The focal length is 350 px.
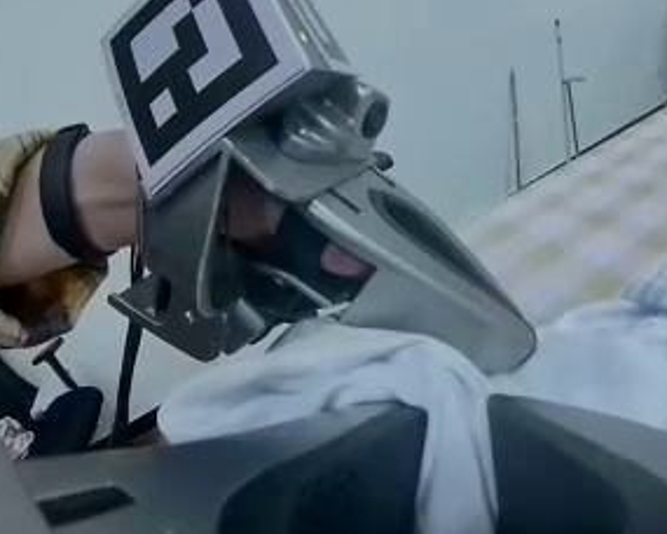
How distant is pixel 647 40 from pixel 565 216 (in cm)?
267.2

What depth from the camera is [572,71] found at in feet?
4.832

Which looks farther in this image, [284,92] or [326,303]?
[326,303]

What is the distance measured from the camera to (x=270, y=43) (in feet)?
0.295

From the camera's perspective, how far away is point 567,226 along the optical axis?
296 mm

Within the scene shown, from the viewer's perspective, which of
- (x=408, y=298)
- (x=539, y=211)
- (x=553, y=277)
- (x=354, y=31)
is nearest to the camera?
(x=408, y=298)

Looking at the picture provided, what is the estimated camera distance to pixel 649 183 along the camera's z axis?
273 millimetres

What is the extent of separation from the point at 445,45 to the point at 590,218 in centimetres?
141.9

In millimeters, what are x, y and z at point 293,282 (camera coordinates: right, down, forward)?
(-14, 5, 128)

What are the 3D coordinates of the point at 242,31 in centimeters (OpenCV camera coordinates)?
(-3.0, -6.4, 9.1)

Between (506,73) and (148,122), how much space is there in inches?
71.60

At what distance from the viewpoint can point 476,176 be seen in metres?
1.600

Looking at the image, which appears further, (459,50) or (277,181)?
(459,50)

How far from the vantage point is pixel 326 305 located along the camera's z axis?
123mm

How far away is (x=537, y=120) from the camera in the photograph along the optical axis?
1.553 metres

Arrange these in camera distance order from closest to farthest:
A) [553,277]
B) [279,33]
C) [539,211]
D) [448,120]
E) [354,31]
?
[279,33] → [553,277] → [539,211] → [354,31] → [448,120]

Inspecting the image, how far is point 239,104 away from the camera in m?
0.094

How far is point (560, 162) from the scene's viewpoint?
5.533 feet

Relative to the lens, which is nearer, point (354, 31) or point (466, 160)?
point (354, 31)

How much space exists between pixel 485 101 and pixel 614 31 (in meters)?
1.185

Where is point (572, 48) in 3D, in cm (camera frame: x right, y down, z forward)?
(125.8, -124.0, 141.7)

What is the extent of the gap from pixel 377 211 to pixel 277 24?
0.239ft

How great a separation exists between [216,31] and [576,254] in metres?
0.307
